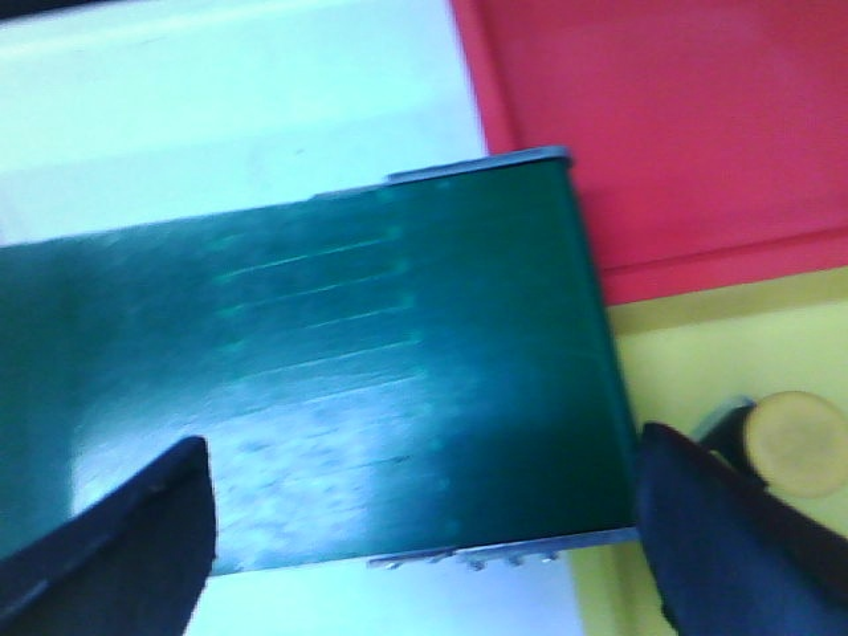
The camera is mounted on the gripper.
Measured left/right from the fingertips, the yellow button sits 5.2 in to the right.
